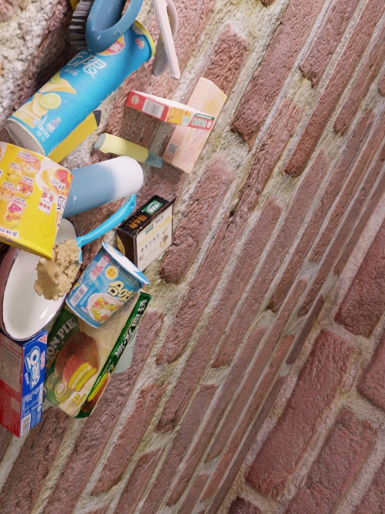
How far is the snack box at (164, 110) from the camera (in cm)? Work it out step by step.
Edges: (126, 100), (214, 123)
Real size parallel to the image plane ≈ 14.3 cm
Apparent size = √((214 - 126)² + (123 - 100)²) = 91 px
Focal length ≈ 710 px
Distance = focal length × real size / apparent size = 710 × 14.3 / 91 = 111.6 cm
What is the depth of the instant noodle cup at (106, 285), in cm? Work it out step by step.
Edges: (128, 259), (79, 318)
Real size parallel to the image plane ≈ 12.0 cm
Apparent size = √((128 - 79)² + (318 - 259)²) = 77 px
Distance = focal length × real size / apparent size = 710 × 12.0 / 77 = 110.6 cm
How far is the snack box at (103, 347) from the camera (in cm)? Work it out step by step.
Edges: (143, 291), (70, 416)
Real size parallel to the image plane ≈ 24.4 cm
Apparent size = √((143 - 70)² + (416 - 291)²) = 145 px
Distance = focal length × real size / apparent size = 710 × 24.4 / 145 = 119.5 cm
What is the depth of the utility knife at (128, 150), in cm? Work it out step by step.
Edges: (95, 141), (162, 160)
Real size parallel to the image plane ≈ 11.2 cm
Apparent size = √((162 - 95)² + (160 - 141)²) = 70 px
Distance = focal length × real size / apparent size = 710 × 11.2 / 70 = 113.6 cm
